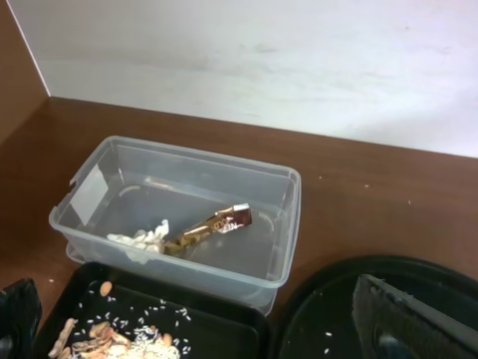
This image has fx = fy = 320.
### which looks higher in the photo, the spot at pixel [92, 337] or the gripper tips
In the photo, the gripper tips appear higher than the spot at pixel [92, 337].

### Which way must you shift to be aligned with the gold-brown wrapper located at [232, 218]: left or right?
Going by the photo, right.

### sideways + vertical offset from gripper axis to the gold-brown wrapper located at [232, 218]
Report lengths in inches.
It's 2.0 inches to the right and 7.9 inches down in the gripper's frame.

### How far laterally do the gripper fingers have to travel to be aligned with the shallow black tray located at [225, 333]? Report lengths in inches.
1.4 inches to the right, roughly.

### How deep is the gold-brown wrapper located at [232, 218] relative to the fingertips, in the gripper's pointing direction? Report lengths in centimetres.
Close to 35.2 centimetres.

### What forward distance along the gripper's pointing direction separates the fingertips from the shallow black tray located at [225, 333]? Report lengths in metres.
0.216 metres from the fingertips.

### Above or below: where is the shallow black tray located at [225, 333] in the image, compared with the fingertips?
In the image, the shallow black tray located at [225, 333] is below the fingertips.

